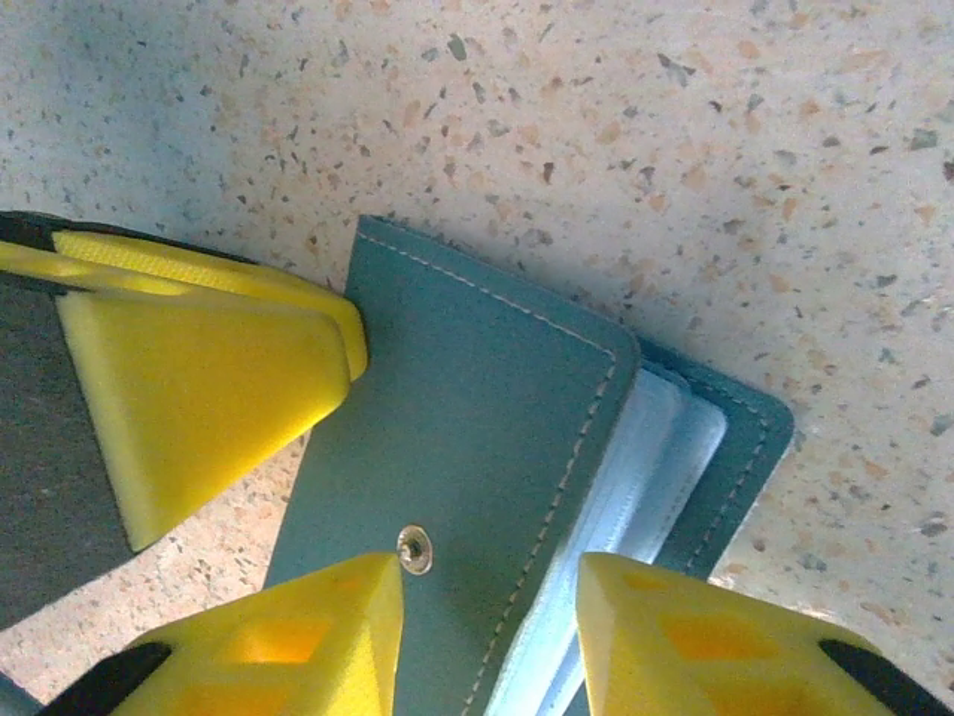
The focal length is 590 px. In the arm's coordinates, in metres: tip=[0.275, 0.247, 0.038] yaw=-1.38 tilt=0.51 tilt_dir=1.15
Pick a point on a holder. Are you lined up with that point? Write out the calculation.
Holder: pixel (464, 419)
Where the gripper would land: (496, 570)
Error right in the picture ≈ -0.008 m
Error up in the picture ≈ 0.023 m
Picture right, in the arm's axes = (cos(yaw), sin(yaw)) = (cos(-1.38), sin(-1.38)) = (0.190, -0.982)
Picture up, in the arm's axes = (-sin(yaw), cos(yaw)) = (0.982, 0.190)
Move = error right * picture right + error up * picture up = -0.008 * (0.190, -0.982) + 0.023 * (0.982, 0.190) = (0.021, 0.012) m
Goal = tip + move = (0.275, 0.247) + (0.021, 0.012) = (0.296, 0.259) m
Length of the move = sqrt(0.021^2 + 0.012^2) = 0.024 m
Lined up (within 0.02 m)? 0.024 >= 0.02, so no
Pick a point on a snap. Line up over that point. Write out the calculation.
Snap: pixel (415, 548)
Where the gripper would land: (496, 570)
Error right in the picture ≈ -0.018 m
Error up in the picture ≈ -0.003 m
Picture right, in the arm's axes = (cos(yaw), sin(yaw)) = (cos(-1.38), sin(-1.38)) = (0.190, -0.982)
Picture up, in the arm's axes = (-sin(yaw), cos(yaw)) = (0.982, 0.190)
Move = error right * picture right + error up * picture up = -0.018 * (0.190, -0.982) + (-0.003) * (0.982, 0.190) = (-0.006, 0.017) m
Goal = tip + move = (0.275, 0.247) + (-0.006, 0.017) = (0.269, 0.264) m
Length of the move = sqrt((-0.006)^2 + 0.017^2) = 0.018 m
Lined up to begin with (within 0.02 m)? 0.018 < 0.02, so yes
